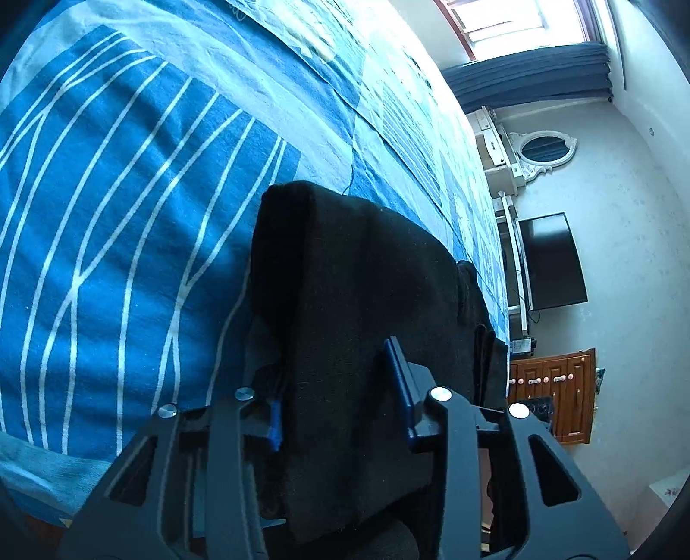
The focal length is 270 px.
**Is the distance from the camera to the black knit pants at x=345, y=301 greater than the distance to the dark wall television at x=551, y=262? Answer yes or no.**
No

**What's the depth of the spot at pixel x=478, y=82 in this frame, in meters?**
Roughly 2.123 m

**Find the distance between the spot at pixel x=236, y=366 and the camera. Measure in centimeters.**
Roughly 9.0 cm

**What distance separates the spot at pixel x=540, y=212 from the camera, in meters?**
Roughly 2.073 m

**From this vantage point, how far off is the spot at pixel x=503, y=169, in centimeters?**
Roughly 206.5 cm

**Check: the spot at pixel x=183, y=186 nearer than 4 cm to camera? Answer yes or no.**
No

